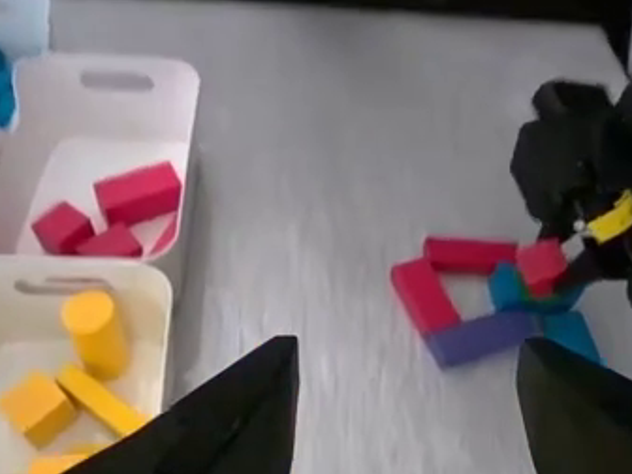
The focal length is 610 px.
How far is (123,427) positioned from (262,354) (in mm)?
293

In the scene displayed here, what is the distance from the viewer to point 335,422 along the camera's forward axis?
40.0 cm

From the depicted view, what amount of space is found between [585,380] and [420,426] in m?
0.339

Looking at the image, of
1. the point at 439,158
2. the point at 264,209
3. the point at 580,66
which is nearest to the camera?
the point at 264,209

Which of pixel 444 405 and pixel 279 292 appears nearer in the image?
pixel 444 405

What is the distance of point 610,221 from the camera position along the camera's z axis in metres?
0.325

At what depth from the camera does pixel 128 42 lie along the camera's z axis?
0.632 m

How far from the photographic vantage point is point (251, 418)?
3.00 inches

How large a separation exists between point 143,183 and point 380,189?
19.8 cm

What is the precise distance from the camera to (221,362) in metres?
0.420

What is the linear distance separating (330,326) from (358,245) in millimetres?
80

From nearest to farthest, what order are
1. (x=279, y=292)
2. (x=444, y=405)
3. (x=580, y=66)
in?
(x=444, y=405) → (x=279, y=292) → (x=580, y=66)

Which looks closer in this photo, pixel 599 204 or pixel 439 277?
pixel 599 204

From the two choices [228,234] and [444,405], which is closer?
[444,405]

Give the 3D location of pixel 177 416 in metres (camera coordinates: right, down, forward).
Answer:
(-0.017, 0.022, 0.075)

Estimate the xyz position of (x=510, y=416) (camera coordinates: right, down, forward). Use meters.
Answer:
(0.134, 0.124, 0.410)

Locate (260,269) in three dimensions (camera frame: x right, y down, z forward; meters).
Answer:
(-0.042, 0.026, 0.470)

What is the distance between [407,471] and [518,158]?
0.206 metres

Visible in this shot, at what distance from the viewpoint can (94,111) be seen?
1.694 ft

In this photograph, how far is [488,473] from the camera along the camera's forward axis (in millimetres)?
385

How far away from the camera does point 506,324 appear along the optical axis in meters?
0.436

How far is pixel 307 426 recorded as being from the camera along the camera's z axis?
1.301 ft

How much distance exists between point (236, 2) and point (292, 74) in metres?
0.136
